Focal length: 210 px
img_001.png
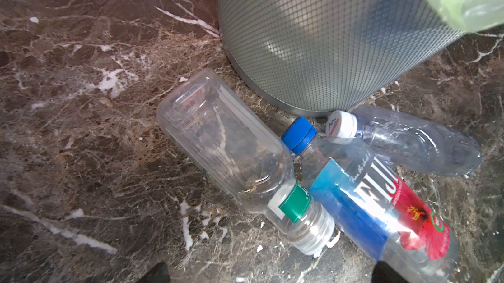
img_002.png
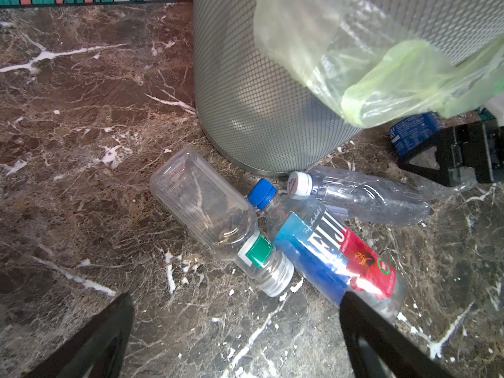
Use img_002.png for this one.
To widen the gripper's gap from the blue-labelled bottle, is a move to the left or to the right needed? left
